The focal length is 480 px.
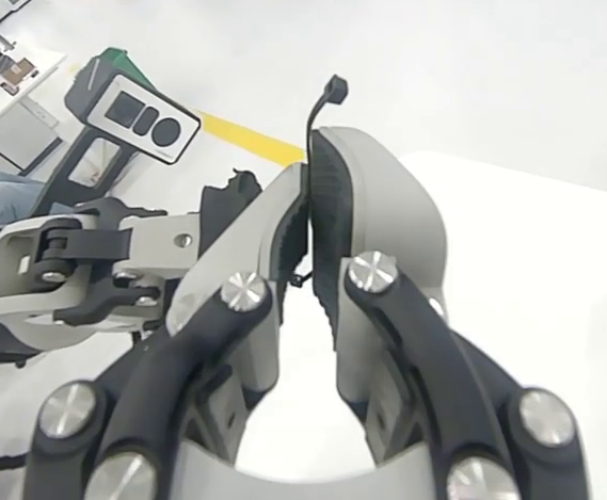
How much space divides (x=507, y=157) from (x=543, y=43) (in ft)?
1.660

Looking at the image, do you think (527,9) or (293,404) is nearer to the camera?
(293,404)

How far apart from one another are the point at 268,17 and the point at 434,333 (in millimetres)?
3077

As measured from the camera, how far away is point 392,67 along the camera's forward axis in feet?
6.086

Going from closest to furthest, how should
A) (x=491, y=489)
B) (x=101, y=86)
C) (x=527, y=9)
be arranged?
(x=491, y=489), (x=101, y=86), (x=527, y=9)

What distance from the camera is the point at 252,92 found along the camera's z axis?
2326 millimetres

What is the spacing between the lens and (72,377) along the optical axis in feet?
5.970

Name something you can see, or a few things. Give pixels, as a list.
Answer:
- zip tie [336, 90]

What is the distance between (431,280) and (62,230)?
15.1cm

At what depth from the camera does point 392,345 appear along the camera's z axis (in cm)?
8.3

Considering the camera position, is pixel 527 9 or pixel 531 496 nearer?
pixel 531 496

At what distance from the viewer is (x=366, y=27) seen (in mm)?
2128

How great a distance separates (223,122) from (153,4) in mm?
2881

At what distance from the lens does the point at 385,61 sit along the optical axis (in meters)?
1.905

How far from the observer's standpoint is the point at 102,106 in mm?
247

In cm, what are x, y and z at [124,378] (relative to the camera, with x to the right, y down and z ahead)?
(-2.9, 1.9, 8.2)

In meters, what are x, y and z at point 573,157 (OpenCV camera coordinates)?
(0.730, -0.260, 1.248)

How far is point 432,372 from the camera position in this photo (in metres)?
0.077
